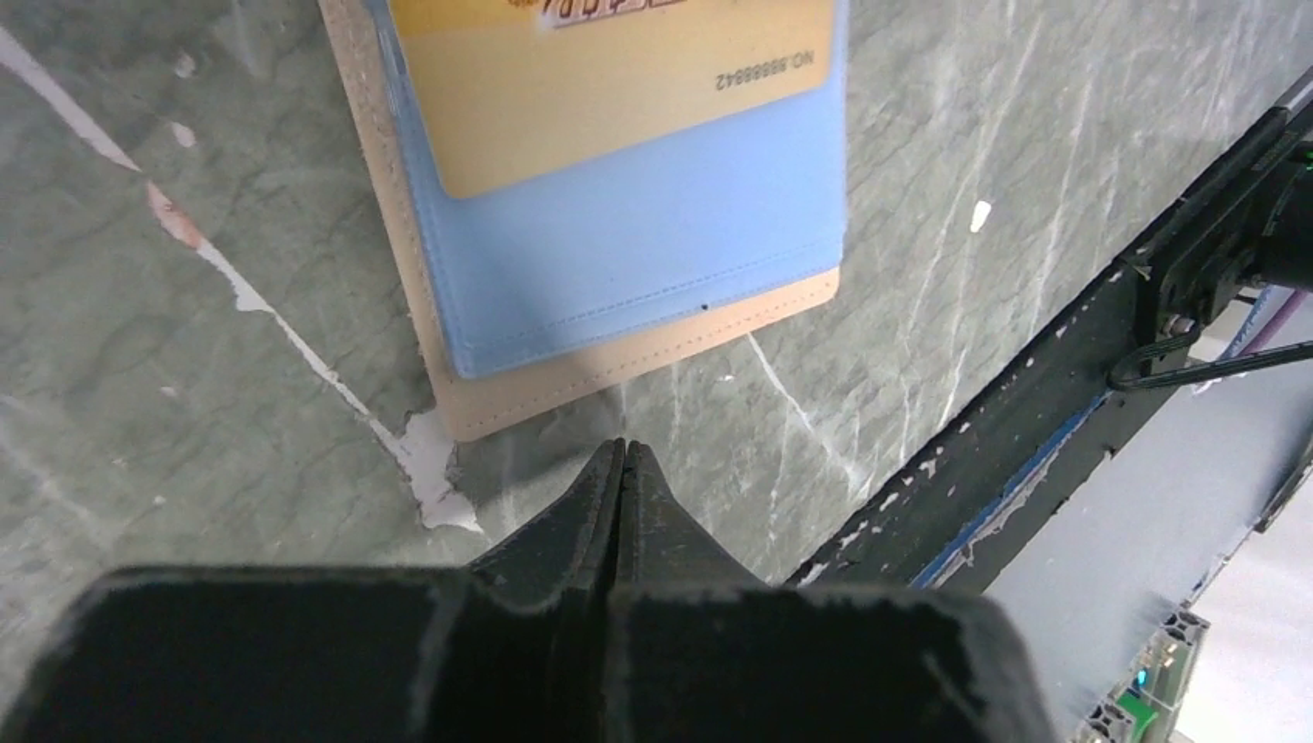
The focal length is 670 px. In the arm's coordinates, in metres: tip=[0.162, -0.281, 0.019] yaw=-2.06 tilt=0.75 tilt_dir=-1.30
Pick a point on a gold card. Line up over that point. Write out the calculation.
Gold card: at (558, 81)
Spot straight below the gripper: (604, 435)
Gap right in the image ≈ -0.016 m
Gap up in the image ≈ 0.077 m
Image right, in the arm's axes = (cos(yaw), sin(yaw)) = (cos(-2.06), sin(-2.06)) = (-0.470, -0.883)
Image up, in the arm's axes = (-sin(yaw), cos(yaw)) = (0.883, -0.470)
Move = gap right * image right + gap up * image up = -0.016 * (-0.470, -0.883) + 0.077 * (0.883, -0.470) = (0.076, -0.022) m
New position = tip + move = (0.162, -0.281) + (0.076, -0.022) = (0.238, -0.303) m
Distance to move = sqrt(0.076^2 + (-0.022)^2) = 0.079 m
Lined up before moving (within 0.02 m)? 0.079 >= 0.02, so no
